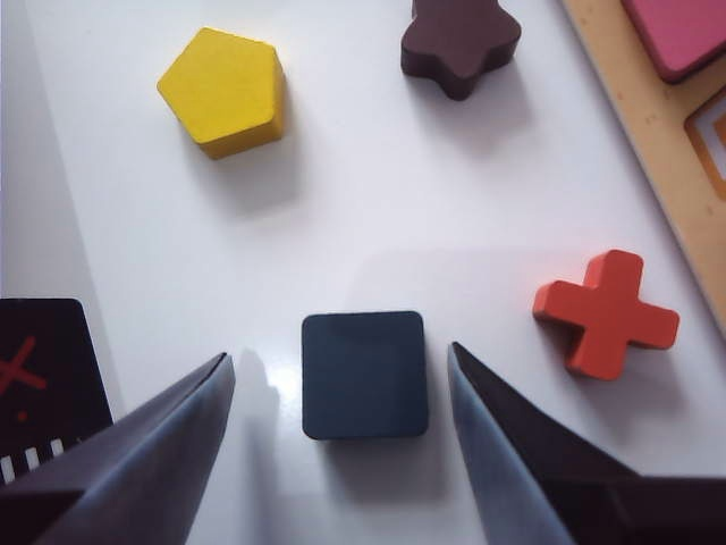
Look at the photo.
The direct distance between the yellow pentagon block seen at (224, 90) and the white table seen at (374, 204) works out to 0.054 m.
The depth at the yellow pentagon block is 0.147 m.
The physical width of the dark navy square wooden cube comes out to 0.033 m.
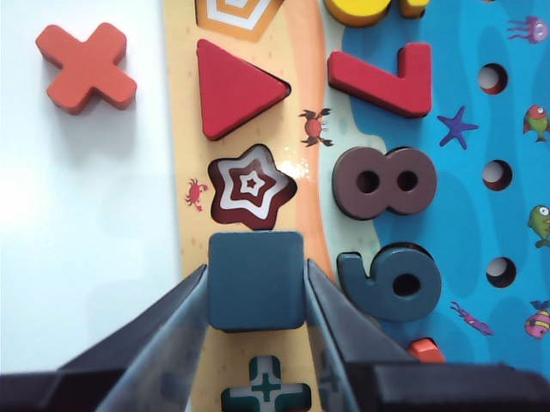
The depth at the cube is 0.114 m.
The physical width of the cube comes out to 0.028 m.
